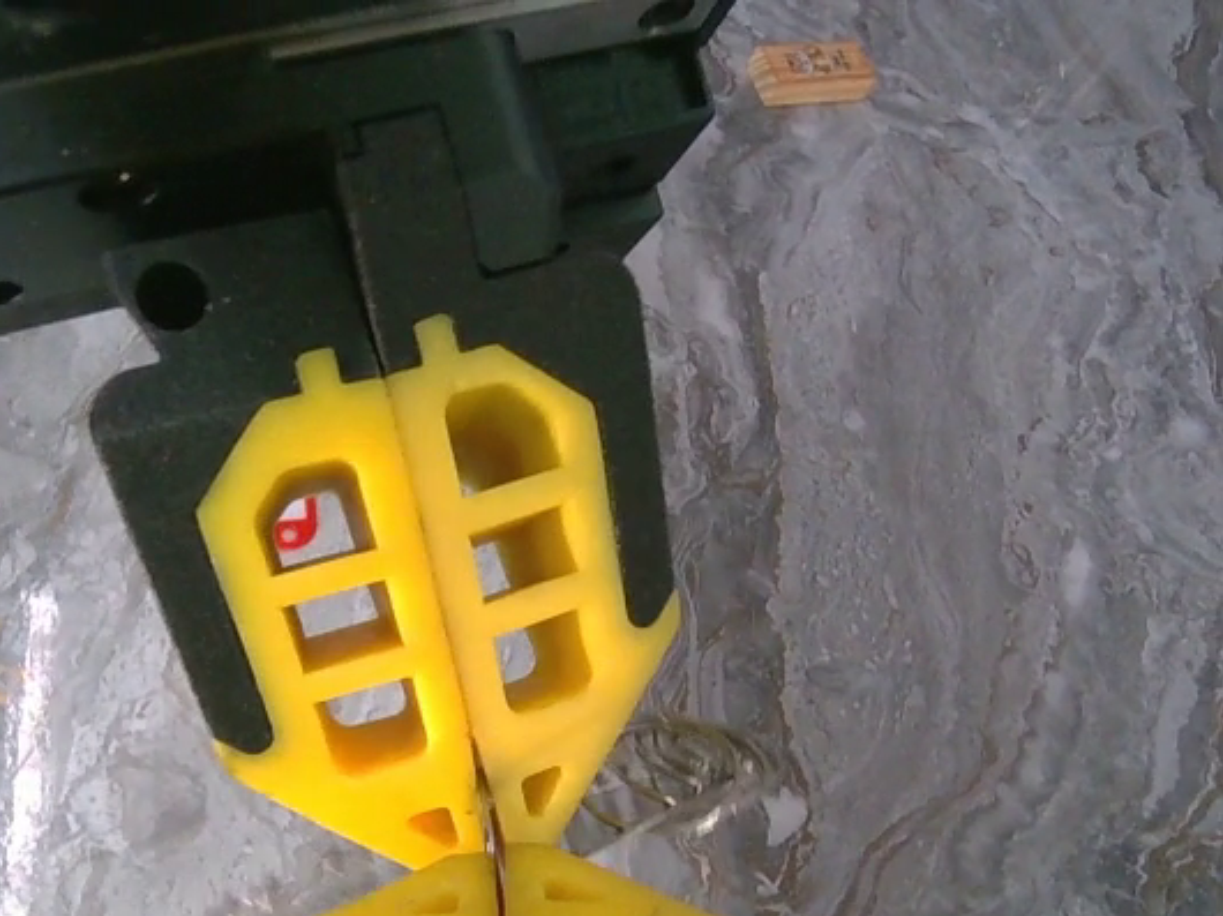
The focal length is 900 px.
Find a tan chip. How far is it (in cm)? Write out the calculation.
Pixel: (811, 70)
Edge pixels: (751, 77), (873, 70)
Size in the image = sqrt((873 - 751)^2 + (77 - 70)^2) = 122 px
Actual size: about 6.6 cm
Depth = focal length * actual size / size in the image = 900 * 6.6 / 122 = 48.7 cm
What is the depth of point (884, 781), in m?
0.34
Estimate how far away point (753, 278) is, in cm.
42.7
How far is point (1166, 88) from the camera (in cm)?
52.8
